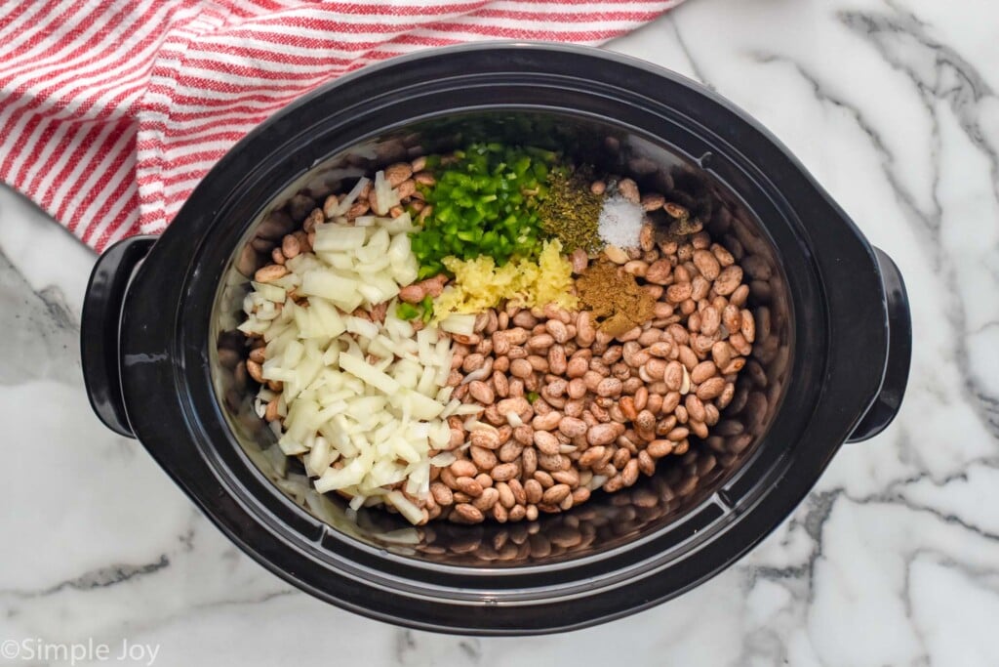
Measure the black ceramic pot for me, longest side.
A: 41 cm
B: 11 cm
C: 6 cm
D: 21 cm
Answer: A
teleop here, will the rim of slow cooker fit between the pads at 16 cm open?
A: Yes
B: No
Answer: B
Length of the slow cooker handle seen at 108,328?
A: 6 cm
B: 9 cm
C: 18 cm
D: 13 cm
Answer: B
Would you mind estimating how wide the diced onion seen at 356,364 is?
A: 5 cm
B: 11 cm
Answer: B
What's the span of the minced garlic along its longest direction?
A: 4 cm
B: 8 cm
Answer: B
